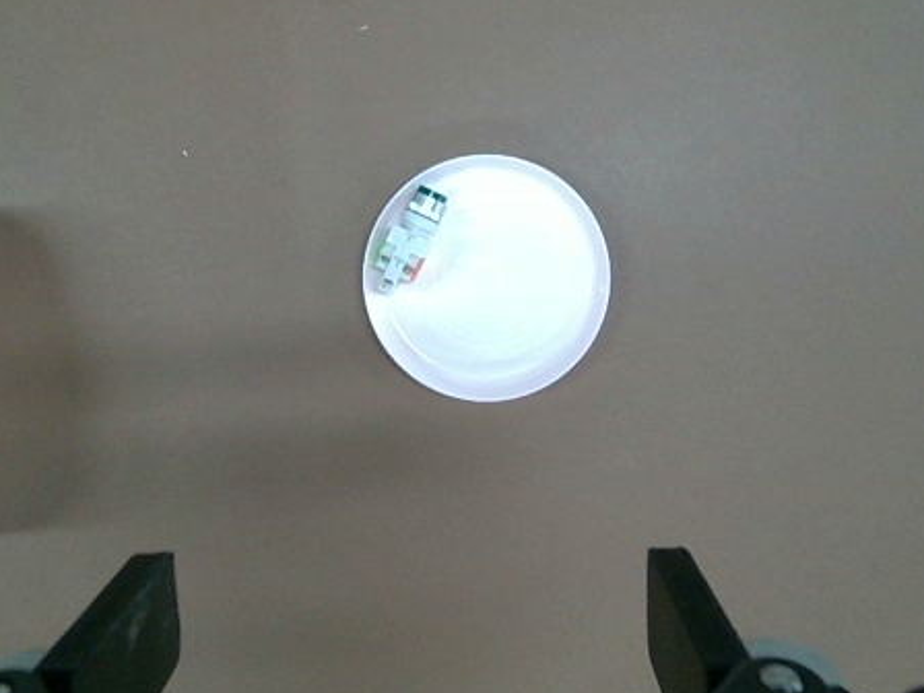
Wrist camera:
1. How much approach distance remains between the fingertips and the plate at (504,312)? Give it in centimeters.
44.7 centimeters
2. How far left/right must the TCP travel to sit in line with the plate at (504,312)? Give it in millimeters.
45 millimeters right
